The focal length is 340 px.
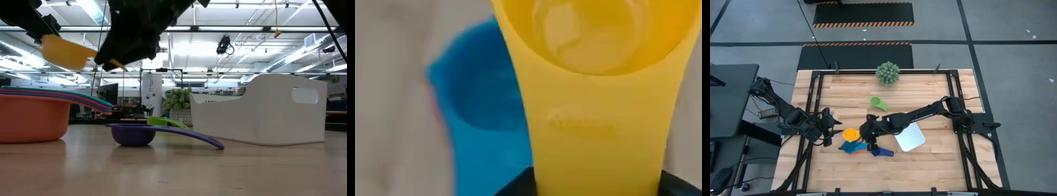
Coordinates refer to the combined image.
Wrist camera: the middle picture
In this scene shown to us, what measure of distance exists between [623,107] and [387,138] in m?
0.197

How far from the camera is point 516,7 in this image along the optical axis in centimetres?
10.2

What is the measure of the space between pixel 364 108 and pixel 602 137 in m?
0.212

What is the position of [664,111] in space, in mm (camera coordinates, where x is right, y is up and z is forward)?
(35, -3, 84)

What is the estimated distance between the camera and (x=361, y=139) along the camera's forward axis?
0.241 m

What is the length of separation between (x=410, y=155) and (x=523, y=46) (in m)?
0.173

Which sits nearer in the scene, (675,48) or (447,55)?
(675,48)

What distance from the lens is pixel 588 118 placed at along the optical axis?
8.5 cm

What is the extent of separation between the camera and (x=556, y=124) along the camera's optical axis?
0.282 ft

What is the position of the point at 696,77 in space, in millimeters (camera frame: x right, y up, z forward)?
(124, 15, 241)

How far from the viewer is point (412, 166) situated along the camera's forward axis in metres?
0.229

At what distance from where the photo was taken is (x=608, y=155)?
0.085 m

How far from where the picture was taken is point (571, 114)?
0.279ft

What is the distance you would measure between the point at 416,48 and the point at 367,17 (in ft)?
0.177

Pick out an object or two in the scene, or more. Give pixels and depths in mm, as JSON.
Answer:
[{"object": "light blue cup", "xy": [473, 77], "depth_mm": 207}]

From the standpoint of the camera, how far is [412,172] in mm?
227

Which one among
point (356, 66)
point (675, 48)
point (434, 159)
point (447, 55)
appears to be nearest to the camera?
point (675, 48)

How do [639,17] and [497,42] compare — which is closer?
[639,17]
